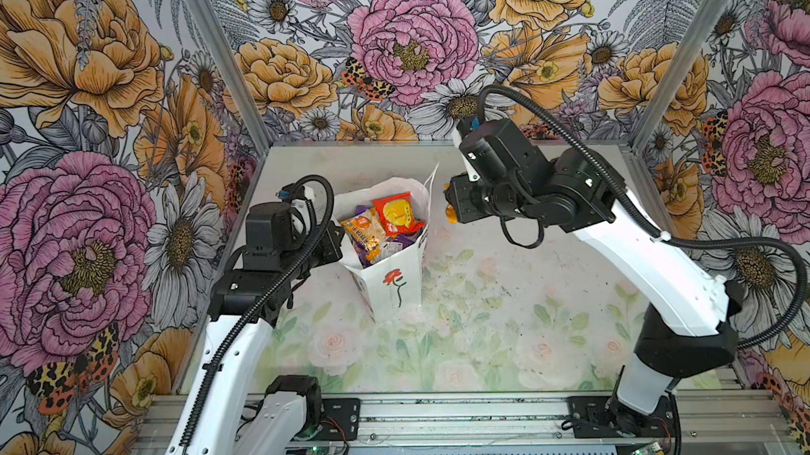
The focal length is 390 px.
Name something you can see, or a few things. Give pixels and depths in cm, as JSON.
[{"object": "aluminium front rail", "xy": [345, 431], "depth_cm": 73.3}]
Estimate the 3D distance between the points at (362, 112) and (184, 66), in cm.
46.1
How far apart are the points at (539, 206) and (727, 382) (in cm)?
77.5
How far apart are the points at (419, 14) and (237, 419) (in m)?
0.864
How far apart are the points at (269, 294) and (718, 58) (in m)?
1.077
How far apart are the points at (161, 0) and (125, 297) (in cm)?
58.1
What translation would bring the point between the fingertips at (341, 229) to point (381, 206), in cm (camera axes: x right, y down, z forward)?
7.3, -4.2, 3.5
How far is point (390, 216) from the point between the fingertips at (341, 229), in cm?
9.9
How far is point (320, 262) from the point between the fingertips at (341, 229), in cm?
10.4
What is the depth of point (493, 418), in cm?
77.0
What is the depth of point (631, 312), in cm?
90.0
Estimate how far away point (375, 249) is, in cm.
76.6
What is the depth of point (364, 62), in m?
1.045
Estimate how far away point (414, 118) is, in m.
1.191
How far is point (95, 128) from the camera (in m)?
0.640
